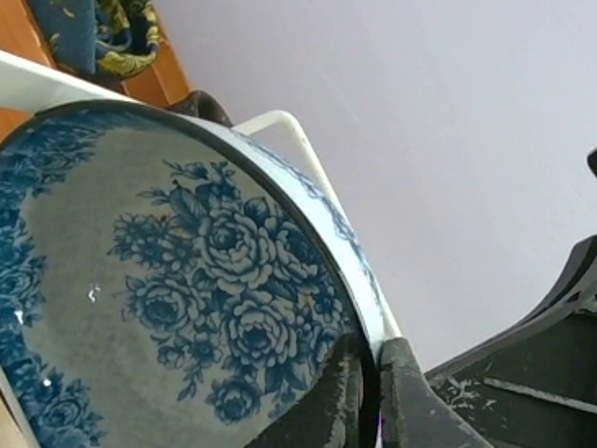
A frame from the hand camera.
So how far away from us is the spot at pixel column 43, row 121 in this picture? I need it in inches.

5.8 inches

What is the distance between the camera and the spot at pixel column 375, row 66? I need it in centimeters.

56.1 centimeters

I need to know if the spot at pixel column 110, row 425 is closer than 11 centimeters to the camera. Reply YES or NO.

NO

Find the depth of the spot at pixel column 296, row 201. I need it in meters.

0.139 meters

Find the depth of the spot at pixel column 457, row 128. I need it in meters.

0.559 meters

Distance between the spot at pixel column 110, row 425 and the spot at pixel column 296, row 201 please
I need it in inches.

3.9 inches

